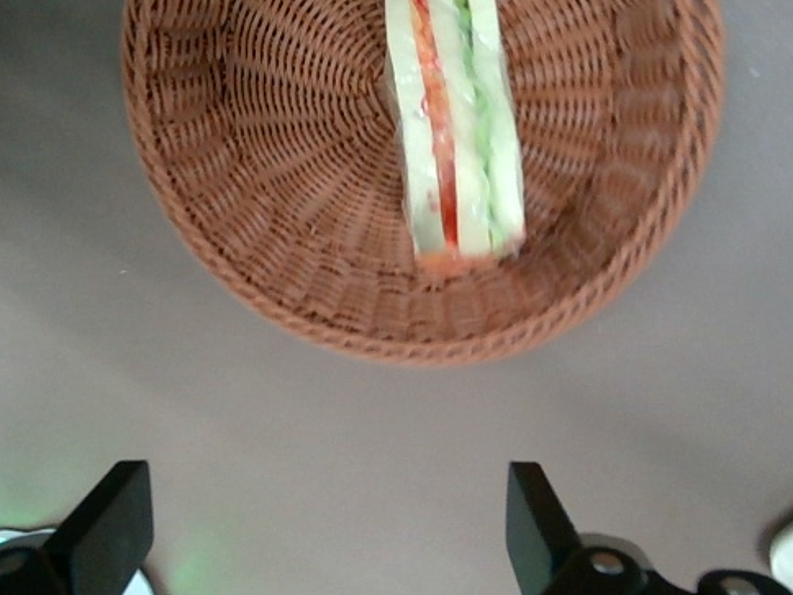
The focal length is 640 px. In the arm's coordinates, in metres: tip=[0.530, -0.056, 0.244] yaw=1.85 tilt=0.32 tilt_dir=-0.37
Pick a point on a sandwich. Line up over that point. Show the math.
Sandwich: pixel (454, 113)
Where the gripper would land: (438, 192)
Error right in the picture ≈ 0.015 m
Error up in the picture ≈ 0.064 m
Picture right, in the arm's axes = (cos(yaw), sin(yaw)) = (cos(1.85), sin(1.85)) = (-0.276, 0.961)
Picture up, in the arm's axes = (-sin(yaw), cos(yaw)) = (-0.961, -0.276)
Move = error right × picture right + error up × picture up = 0.015 × (-0.276, 0.961) + 0.064 × (-0.961, -0.276) = (-0.066, -0.003) m
Goal = tip + move = (0.530, -0.056) + (-0.066, -0.003) = (0.464, -0.059) m
Length of the move = √((-0.066)² + (-0.003)²) = 0.066 m
Lined up before the move (within 0.02 m)? 0.066 ≥ 0.02, so no
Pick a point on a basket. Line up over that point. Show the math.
Basket: pixel (262, 113)
Where the gripper would land: (438, 192)
Error right in the picture ≈ -0.102 m
Error up in the picture ≈ 0.047 m
Picture right, in the arm's axes = (cos(yaw), sin(yaw)) = (cos(1.85), sin(1.85)) = (-0.276, 0.961)
Picture up, in the arm's axes = (-sin(yaw), cos(yaw)) = (-0.961, -0.276)
Move = error right × picture right + error up × picture up = -0.102 × (-0.276, 0.961) + 0.047 × (-0.961, -0.276) = (-0.017, -0.111) m
Goal = tip + move = (0.530, -0.056) + (-0.017, -0.111) = (0.513, -0.167) m
Length of the move = √((-0.017)² + (-0.111)²) = 0.112 m
Lined up before the move (within 0.02 m)? 0.112 ≥ 0.02, so no
